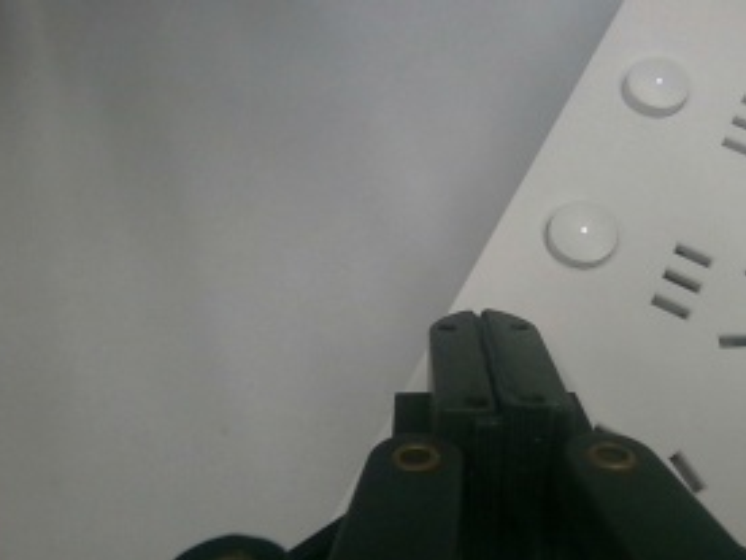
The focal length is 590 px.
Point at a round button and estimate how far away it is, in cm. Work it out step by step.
Location: (582, 236)
Opposite edges: (547, 235), (617, 235)
Apparent size = 617 - 547 = 70 px
Physical size ~ 1.5 cm
Distance = focal length * physical size / apparent size = 590 * 1.5 / 70 = 12.6 cm
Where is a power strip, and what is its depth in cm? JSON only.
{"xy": [668, 250], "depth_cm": 12.3}
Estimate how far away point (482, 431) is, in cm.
7.2
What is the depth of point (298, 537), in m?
0.136
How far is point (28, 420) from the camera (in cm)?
14.6
